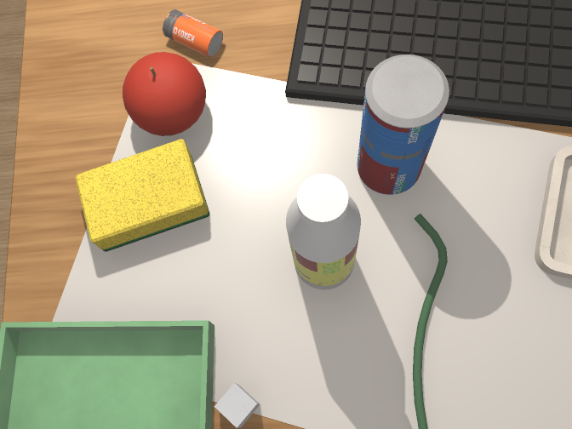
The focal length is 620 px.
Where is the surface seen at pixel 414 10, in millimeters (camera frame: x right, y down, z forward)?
(113, -180, 556)

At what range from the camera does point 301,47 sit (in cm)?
55.6

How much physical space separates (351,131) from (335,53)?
71 mm

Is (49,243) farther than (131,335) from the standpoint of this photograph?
Yes

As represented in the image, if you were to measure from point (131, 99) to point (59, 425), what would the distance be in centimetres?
26.4

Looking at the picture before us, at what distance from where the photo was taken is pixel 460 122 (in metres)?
0.539

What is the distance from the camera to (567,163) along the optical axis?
1.701 feet

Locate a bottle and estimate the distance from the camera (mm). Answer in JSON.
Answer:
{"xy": [323, 231], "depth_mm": 380}

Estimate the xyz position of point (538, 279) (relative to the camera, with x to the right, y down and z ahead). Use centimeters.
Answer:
(19.5, 5.0, 49.4)

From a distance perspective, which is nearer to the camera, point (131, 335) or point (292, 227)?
point (292, 227)

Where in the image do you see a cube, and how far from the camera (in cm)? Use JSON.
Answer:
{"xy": [237, 405], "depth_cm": 45.6}

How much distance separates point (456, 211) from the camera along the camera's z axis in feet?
1.689

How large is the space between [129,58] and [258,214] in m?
0.200

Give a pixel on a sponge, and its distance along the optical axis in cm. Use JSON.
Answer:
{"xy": [141, 196], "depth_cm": 50.1}

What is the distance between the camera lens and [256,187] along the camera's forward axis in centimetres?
53.2

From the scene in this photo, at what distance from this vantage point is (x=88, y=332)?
1.640ft

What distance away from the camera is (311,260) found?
41.3 cm

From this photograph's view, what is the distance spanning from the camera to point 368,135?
1.442ft

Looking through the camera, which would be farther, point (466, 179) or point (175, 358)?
point (466, 179)

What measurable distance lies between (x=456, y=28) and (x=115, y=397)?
1.374 ft
